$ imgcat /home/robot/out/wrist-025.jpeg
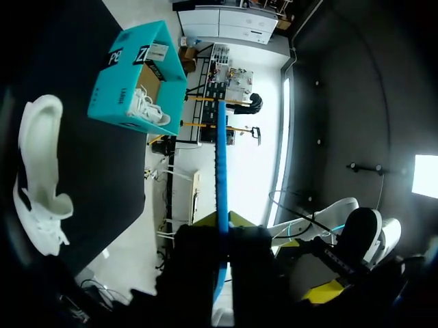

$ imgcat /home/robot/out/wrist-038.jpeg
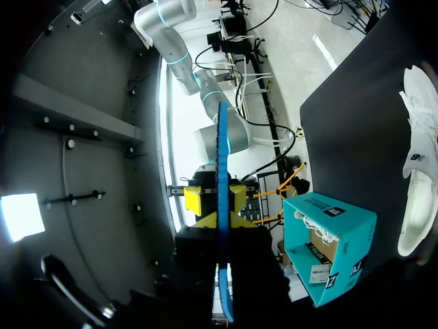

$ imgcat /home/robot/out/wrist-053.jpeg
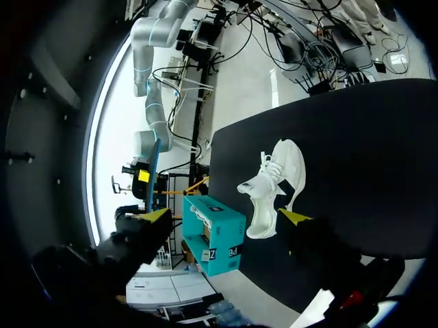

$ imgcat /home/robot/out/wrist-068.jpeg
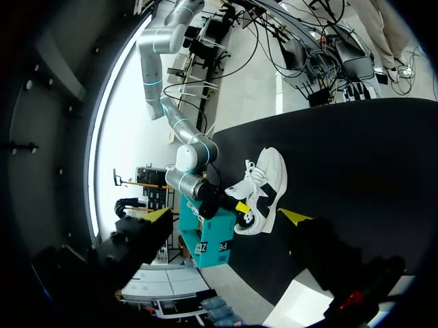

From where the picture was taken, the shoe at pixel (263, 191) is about 1.3 ft away.
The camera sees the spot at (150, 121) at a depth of 9.6 ft.
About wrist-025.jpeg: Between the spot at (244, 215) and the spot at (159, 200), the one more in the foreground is the spot at (159, 200).
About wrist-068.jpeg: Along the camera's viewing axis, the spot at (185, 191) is 1.7 ft out.
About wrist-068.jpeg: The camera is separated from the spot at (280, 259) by 1.2 ft.
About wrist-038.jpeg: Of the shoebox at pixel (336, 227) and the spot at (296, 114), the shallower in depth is the shoebox at pixel (336, 227).
